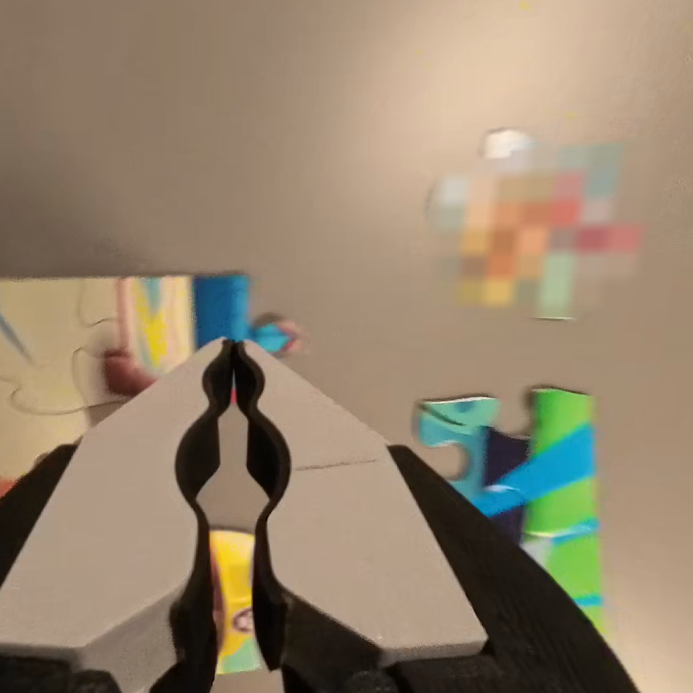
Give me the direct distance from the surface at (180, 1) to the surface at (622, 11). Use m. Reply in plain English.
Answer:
Just about 0.157 m.
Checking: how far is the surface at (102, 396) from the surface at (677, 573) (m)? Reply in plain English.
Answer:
roughly 0.207 m
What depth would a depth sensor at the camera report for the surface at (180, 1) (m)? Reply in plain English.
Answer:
Roughly 0.194 m.
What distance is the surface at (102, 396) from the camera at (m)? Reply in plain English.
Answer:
Maybe 0.171 m.
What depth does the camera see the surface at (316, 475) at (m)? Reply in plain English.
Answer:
Approximately 0.089 m.
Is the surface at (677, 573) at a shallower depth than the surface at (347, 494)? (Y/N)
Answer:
N
